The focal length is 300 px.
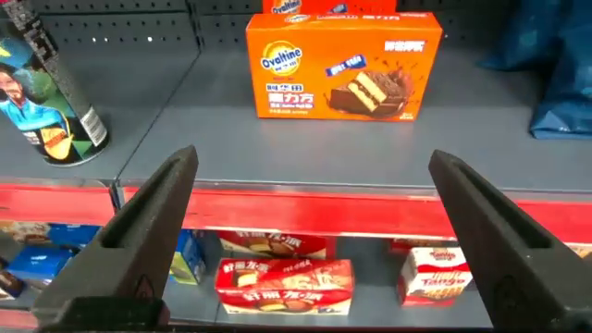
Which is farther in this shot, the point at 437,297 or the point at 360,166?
the point at 437,297

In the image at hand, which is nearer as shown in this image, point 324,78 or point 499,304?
point 499,304

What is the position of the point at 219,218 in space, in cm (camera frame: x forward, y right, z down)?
(29.5, -7.5, 5.2)

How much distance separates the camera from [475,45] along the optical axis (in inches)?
19.22

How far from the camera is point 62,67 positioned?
28.0cm

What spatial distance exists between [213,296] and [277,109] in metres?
0.470

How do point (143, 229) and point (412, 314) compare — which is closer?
point (143, 229)

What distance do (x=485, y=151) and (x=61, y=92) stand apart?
419 millimetres

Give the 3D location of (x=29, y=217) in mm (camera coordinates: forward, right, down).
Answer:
(310, -277, 54)

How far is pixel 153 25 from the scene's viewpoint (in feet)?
1.575

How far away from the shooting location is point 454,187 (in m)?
0.106

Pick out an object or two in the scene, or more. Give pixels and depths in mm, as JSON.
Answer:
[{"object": "can", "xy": [51, 88], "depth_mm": 273}]

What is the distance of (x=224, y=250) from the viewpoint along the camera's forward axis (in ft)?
2.305

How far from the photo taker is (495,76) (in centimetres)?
41.7

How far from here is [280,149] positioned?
0.328 m

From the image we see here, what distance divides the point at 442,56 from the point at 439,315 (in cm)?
49.2

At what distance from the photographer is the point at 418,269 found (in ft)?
1.746

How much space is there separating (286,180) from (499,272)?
223mm
